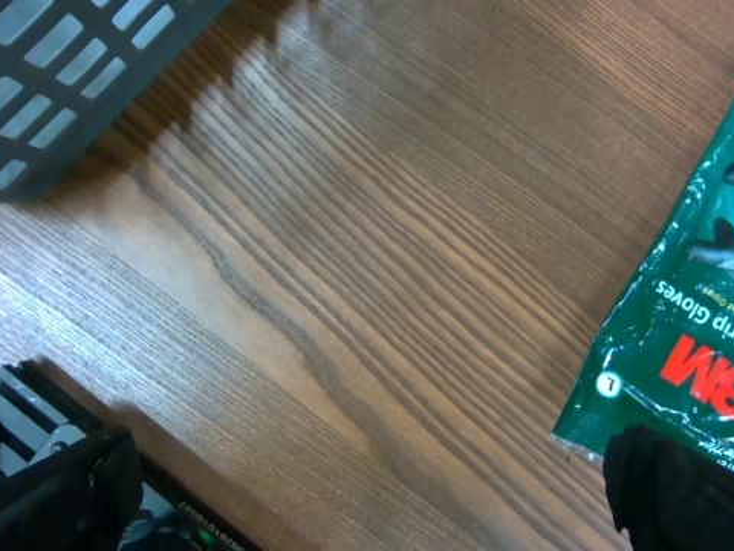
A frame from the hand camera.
In the pointing direction, the distance still to close between the jaws and the packet @ (x=724, y=345) is 6.6 inches.
Relative to my fingers, the packet @ (x=724, y=345) is on my right.
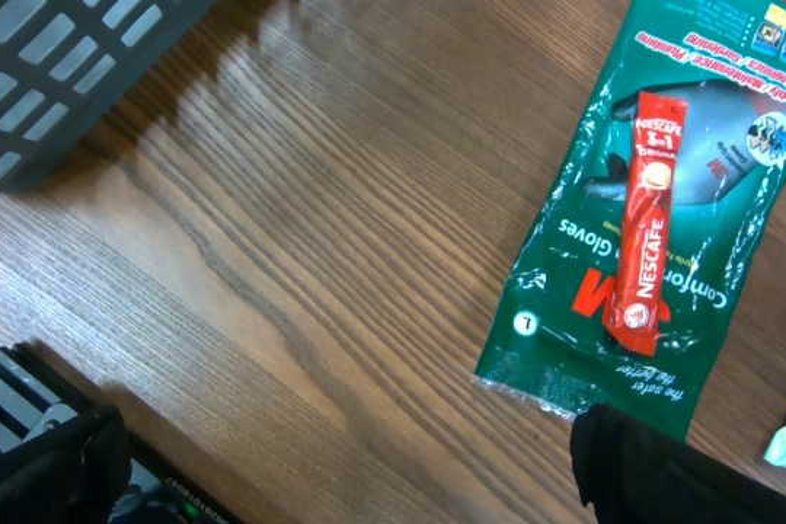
In the pointing direction, the distance still to close between the jaws and the red coffee stick @ (x=629, y=320) is 6.5 inches.
Relative to my fingers, the packet @ (x=724, y=56) is on my right.
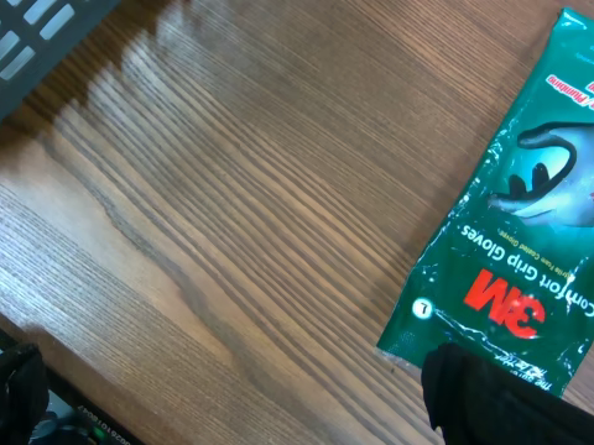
In the pointing direction, the distance still to close between the jaws and the packet @ (x=516, y=277) is 6.7 inches.
Relative to my fingers, the packet @ (x=516, y=277) is on my right.
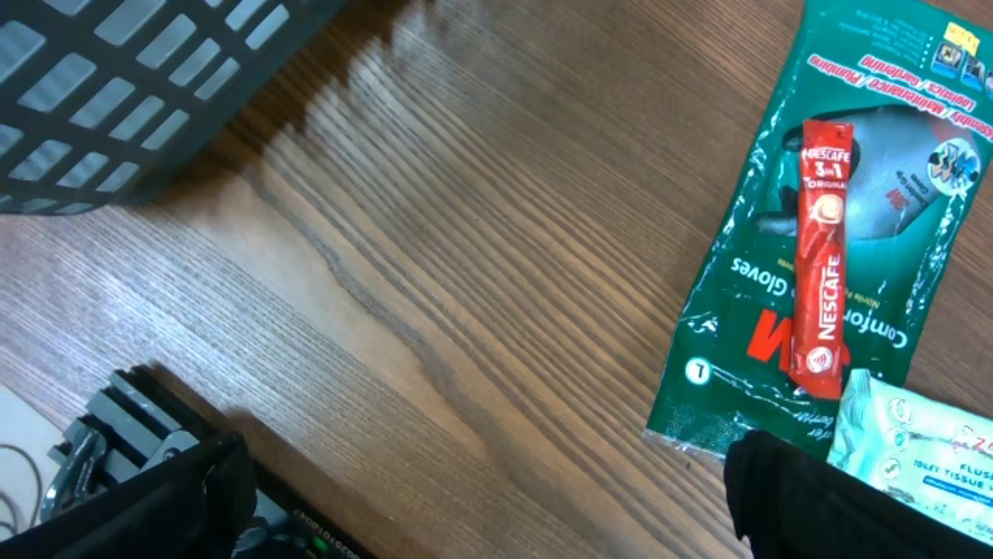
In the pointing direction, the distance still to close between the jaws and the red coffee stick @ (x=826, y=157) is 8.4 inches.
Relative to my fingers, the packet @ (x=885, y=72) is on my right.
